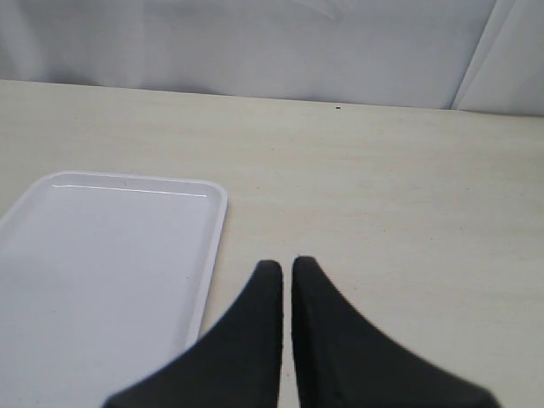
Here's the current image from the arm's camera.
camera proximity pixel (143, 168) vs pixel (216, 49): Pixel (143, 168)
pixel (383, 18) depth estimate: 56 cm
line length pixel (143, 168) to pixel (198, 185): 8 cm
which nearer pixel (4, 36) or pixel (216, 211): Pixel (216, 211)
